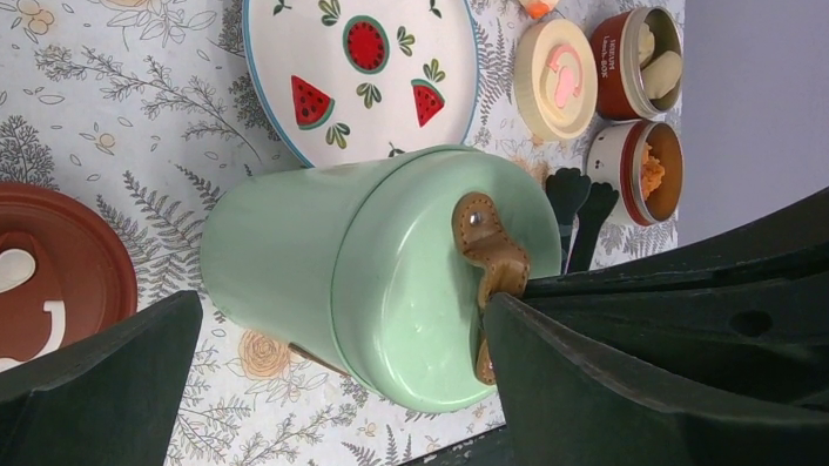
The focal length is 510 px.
Query: If the green lid @ x=404, y=309 were knocked directly away from the cream lid @ x=553, y=60, would it slide toward the right or left edge of the picture?
Options: left | right
Result: left
Query: If the two vertical halves of the frame changed places, would the cream lid @ x=553, y=60 be found to the right of the centre line?
Options: yes | no
Result: no
Query: Which fits the blank to make this true, closer to or farther from: 'the cream lid @ x=553, y=60 is ___ the camera than the green lid @ x=404, y=309'?
Options: farther from | closer to
Result: farther from
